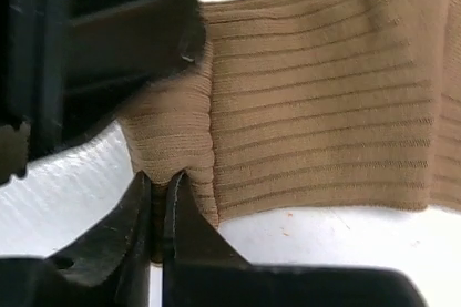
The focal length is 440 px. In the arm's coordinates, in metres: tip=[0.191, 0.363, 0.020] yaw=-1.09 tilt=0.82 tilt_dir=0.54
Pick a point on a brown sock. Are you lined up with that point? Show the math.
Brown sock: at (361, 84)
Where the gripper would land if lowered straight down: (165, 176)
Offset right in the picture: about 0.068 m
Offset up in the picture: about 0.032 m
Picture right, in the arm's axes = (cos(yaw), sin(yaw)) = (cos(-1.09), sin(-1.09)) = (0.462, -0.887)
Picture up, in the arm's axes = (-sin(yaw), cos(yaw)) = (0.887, 0.462)
Move = offset right * picture right + offset up * picture up = 0.068 * (0.462, -0.887) + 0.032 * (0.887, 0.462) = (0.060, -0.046) m
Goal = tip + move = (0.191, 0.363) + (0.060, -0.046) = (0.251, 0.317) m
Length of the move = sqrt(0.060^2 + (-0.046)^2) = 0.076 m
Lined up (within 0.02 m)? 0.076 >= 0.02, so no
